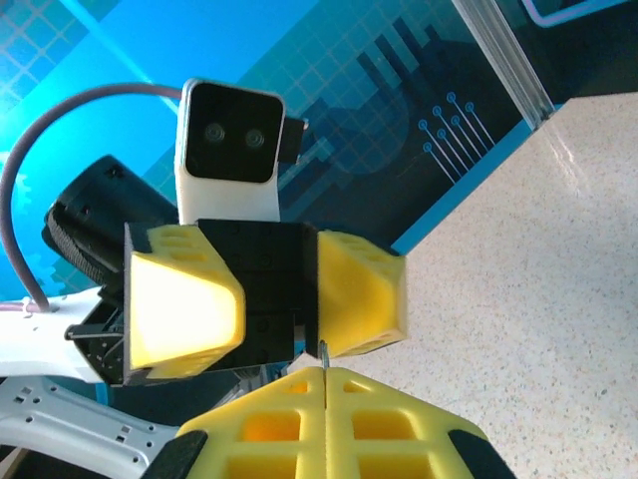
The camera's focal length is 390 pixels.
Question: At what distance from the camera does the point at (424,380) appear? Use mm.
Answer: 470 mm

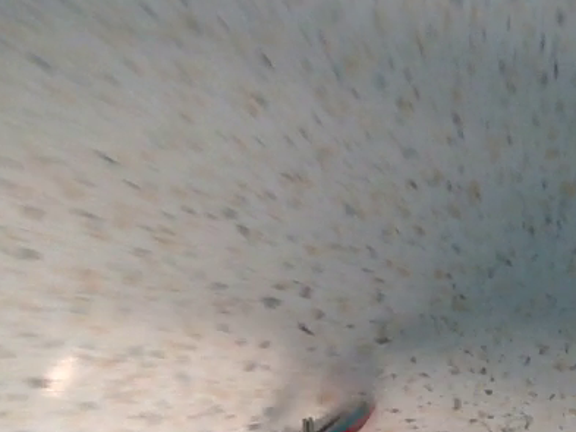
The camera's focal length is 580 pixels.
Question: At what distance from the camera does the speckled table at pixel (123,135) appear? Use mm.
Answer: 162 mm

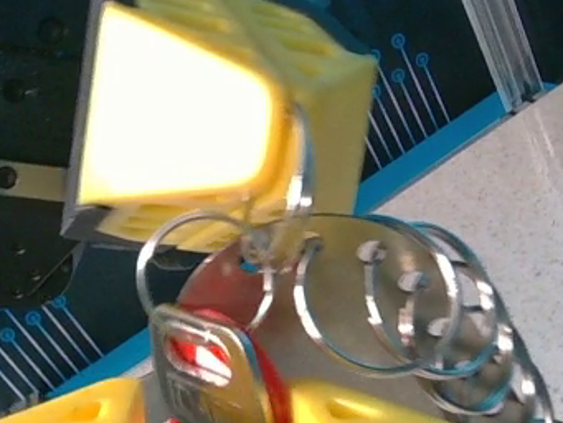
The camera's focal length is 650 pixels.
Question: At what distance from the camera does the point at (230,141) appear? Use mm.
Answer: 91 mm

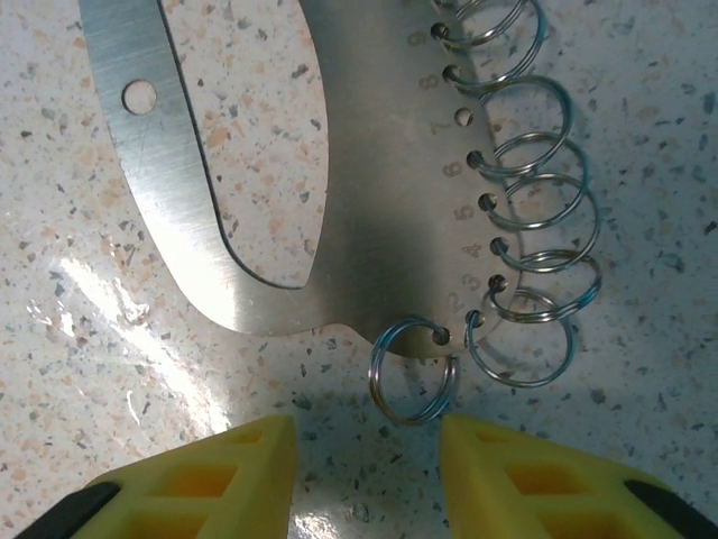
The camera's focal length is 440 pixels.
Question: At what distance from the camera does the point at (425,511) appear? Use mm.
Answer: 104 mm

